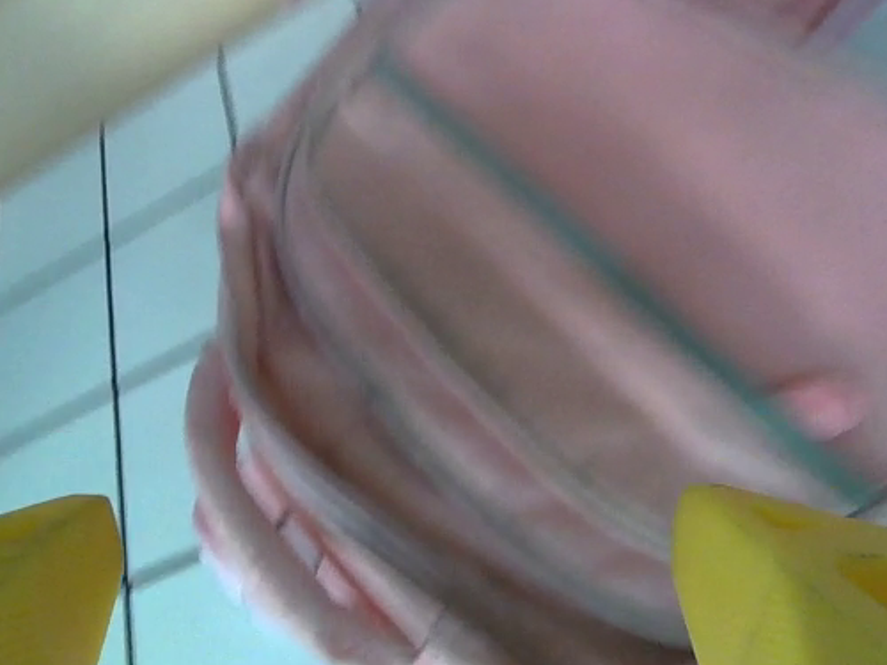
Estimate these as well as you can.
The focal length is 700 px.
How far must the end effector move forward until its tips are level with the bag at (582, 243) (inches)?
5.1 in
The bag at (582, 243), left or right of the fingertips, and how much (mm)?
61 mm to the right
